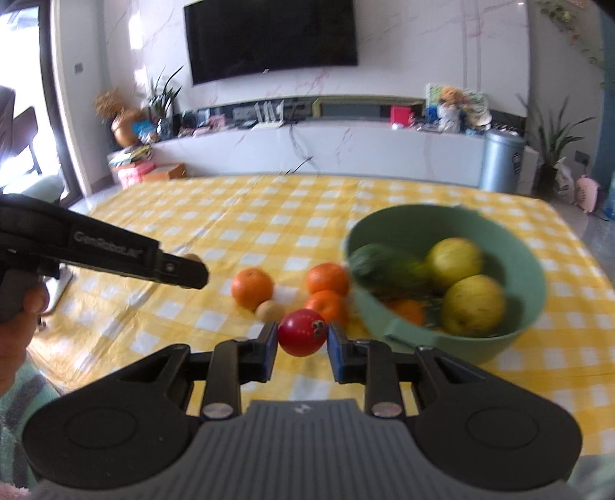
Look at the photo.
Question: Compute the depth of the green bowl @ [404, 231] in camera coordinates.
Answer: 31.3 cm

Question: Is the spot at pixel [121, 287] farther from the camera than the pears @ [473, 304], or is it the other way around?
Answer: the spot at pixel [121, 287]

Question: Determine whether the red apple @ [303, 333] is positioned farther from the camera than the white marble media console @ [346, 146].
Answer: no

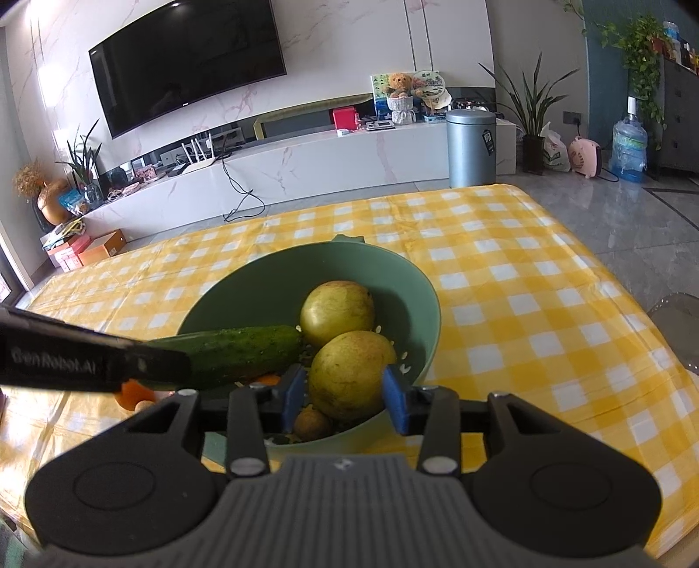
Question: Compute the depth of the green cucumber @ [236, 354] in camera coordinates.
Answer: 20.7 cm

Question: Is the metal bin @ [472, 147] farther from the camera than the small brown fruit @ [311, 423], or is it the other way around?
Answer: the metal bin

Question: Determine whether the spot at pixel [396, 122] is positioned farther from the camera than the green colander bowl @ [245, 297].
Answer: yes

